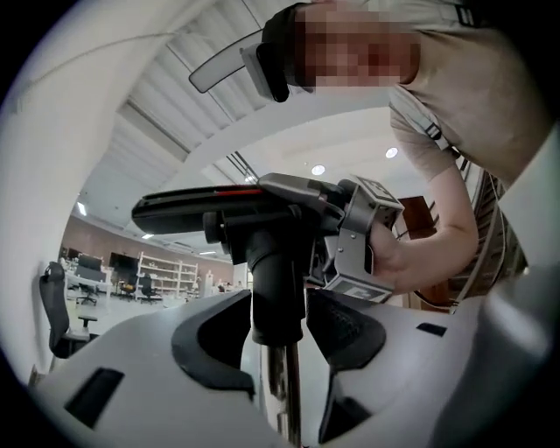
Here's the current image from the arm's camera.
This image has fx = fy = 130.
the spot at pixel [171, 138] to the spot at pixel [248, 219] depth separation - 114.2 cm
range to the spot at pixel [244, 220] - 12.9 cm
the spot at pixel [376, 235] depth value - 11.9 cm
